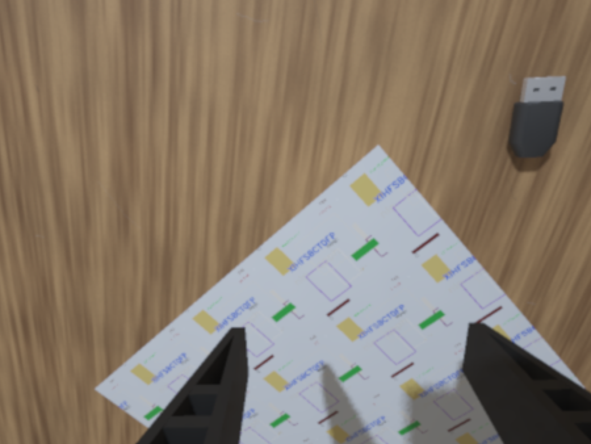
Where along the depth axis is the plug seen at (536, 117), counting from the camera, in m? Roughly 0.142m.
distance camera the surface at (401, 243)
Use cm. Its depth is about 17.3cm.
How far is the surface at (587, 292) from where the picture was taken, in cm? Roughly 18.1cm from the viewpoint.
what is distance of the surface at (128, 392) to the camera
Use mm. Estimated at 211mm.
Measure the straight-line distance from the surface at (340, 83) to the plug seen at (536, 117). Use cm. Straight line: 7.7cm.
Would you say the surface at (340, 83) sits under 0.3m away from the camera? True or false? true
